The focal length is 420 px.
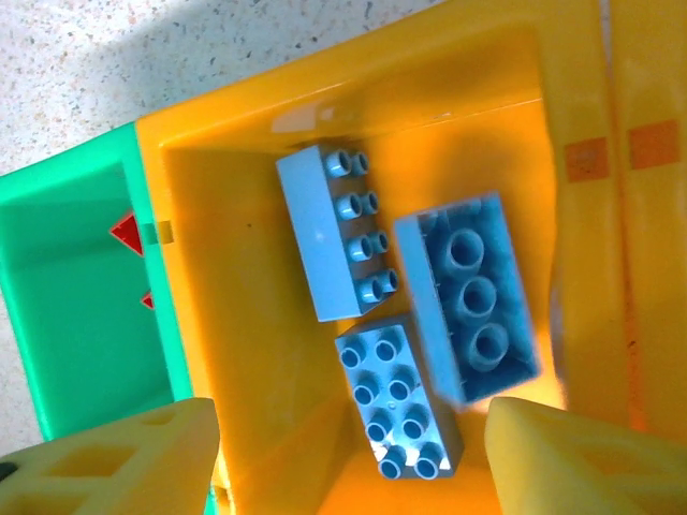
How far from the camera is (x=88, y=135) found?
0.268 m

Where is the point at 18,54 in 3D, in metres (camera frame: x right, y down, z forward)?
(-0.226, -0.144, 0.288)

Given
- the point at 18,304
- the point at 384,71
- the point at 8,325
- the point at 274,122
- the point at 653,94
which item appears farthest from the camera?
the point at 8,325

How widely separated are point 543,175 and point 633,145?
0.247ft

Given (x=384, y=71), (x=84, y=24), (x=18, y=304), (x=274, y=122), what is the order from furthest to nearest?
(x=84, y=24)
(x=18, y=304)
(x=274, y=122)
(x=384, y=71)

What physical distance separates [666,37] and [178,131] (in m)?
0.109

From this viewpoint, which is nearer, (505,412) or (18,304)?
(505,412)

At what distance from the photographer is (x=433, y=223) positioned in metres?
0.132

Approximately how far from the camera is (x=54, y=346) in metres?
0.196

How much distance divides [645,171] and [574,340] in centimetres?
3.2

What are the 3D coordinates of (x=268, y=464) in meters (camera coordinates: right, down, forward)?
(-0.027, 0.071, 0.147)

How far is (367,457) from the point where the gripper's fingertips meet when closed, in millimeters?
111

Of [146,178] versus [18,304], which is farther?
[18,304]

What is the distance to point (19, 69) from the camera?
0.291 meters

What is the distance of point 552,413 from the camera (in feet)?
0.260

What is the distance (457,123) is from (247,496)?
0.483ft

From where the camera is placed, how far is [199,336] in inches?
5.08

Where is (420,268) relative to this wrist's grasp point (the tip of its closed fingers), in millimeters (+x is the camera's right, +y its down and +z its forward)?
(22, -32, 38)

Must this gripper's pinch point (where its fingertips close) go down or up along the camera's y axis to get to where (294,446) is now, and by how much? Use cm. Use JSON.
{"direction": "down", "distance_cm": 3.6}

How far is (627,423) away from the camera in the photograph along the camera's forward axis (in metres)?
0.076

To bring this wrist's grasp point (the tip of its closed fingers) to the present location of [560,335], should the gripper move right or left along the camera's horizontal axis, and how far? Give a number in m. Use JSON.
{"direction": "right", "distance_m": 0.040}

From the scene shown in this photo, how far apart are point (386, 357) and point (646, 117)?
0.379 ft

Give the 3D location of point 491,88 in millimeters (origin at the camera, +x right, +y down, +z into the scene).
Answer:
(40, -47, 114)

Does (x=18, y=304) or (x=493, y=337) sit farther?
(x=18, y=304)

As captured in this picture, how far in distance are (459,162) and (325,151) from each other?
4.9 cm

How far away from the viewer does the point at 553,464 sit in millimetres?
65

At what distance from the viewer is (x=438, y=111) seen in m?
0.134
